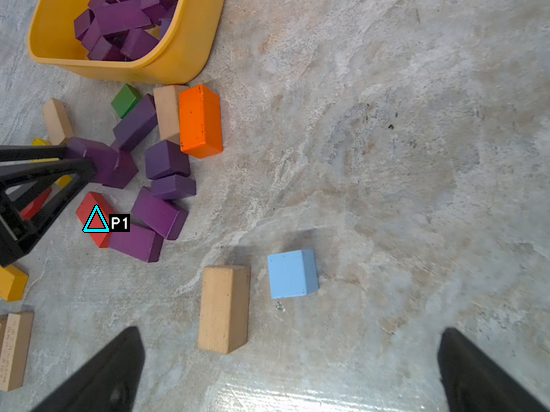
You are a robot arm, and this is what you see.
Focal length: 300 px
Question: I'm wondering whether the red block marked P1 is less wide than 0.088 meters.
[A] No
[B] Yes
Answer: B

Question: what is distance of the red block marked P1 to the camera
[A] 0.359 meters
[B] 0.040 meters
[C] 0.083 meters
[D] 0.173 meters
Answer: A

